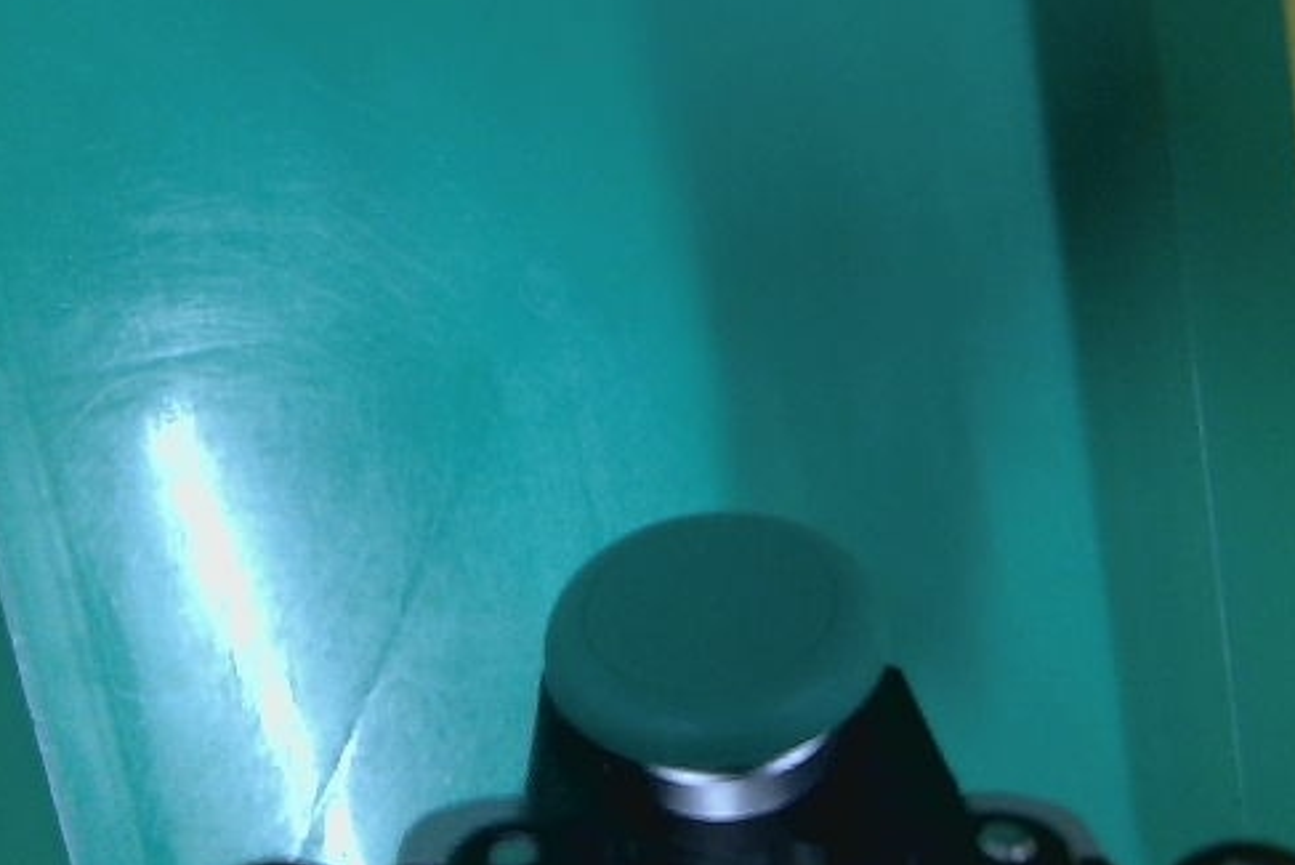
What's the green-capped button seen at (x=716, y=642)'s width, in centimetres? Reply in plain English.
The width of the green-capped button seen at (x=716, y=642) is 4.0 centimeters.
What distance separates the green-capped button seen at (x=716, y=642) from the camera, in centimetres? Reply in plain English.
In camera coordinates, the green-capped button seen at (x=716, y=642) has a depth of 14.5 centimeters.
